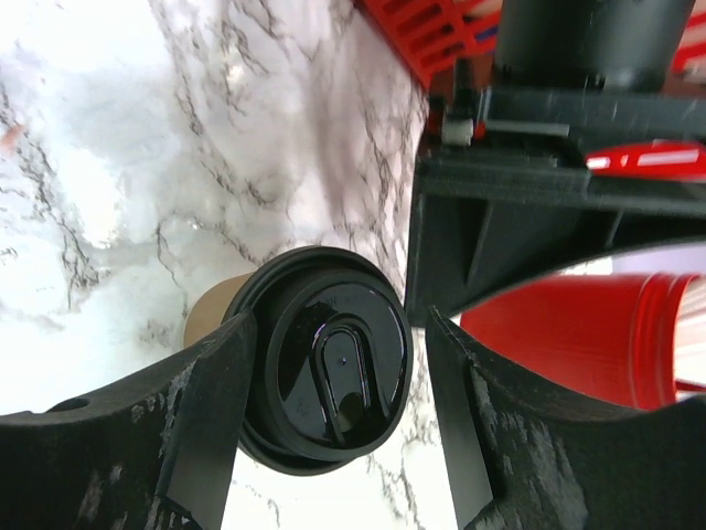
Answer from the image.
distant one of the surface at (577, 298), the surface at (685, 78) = the surface at (577, 298)
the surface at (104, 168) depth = 206 mm
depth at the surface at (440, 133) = 141 mm
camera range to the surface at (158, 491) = 77 mm
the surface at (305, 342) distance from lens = 145 mm
